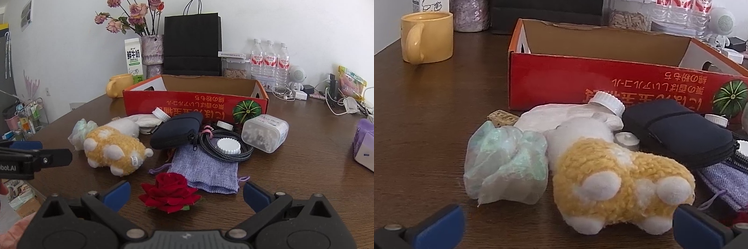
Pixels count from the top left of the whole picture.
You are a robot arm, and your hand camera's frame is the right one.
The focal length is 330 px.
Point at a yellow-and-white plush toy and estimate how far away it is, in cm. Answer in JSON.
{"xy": [615, 184], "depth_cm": 20.5}
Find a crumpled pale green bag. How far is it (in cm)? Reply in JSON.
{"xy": [505, 167], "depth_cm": 21.9}
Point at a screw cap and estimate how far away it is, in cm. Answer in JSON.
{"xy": [608, 102], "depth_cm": 35.2}
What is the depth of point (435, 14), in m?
0.55
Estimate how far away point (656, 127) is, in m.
0.31
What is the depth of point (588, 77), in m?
0.37
